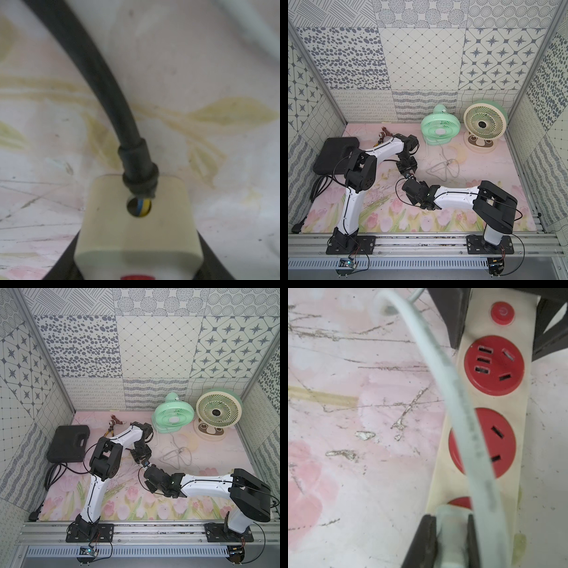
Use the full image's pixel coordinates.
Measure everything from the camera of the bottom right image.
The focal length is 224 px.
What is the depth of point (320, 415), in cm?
15.3
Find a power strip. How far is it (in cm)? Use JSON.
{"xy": [499, 400], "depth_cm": 12.6}
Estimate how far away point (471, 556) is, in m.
0.073
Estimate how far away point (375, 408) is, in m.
0.157
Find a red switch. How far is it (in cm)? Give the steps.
Position in the image: (502, 313)
Edge pixels: (490, 309), (514, 317)
Apparent size = √((514 − 490)² + (317 − 309)²) = 25 px
Actual size ≈ 1.6 cm
Depth = focal length × actual size ÷ apparent size = 224 × 1.6 ÷ 25 = 14.3 cm
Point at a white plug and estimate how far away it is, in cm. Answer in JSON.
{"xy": [452, 527], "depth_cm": 8.4}
